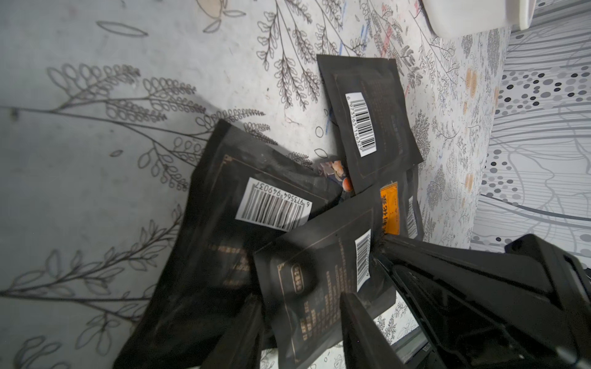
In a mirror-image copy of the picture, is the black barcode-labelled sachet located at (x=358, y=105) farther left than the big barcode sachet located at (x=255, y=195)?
Yes
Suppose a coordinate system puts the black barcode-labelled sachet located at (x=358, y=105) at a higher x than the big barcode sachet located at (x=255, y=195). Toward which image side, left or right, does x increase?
Right
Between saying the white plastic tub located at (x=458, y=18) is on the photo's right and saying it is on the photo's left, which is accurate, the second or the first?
The first
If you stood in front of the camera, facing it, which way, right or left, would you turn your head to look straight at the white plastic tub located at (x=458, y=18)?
Left
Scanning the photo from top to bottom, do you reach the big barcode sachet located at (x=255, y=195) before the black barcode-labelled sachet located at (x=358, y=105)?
No
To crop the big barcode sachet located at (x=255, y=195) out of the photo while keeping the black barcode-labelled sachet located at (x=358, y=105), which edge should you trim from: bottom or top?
Bottom
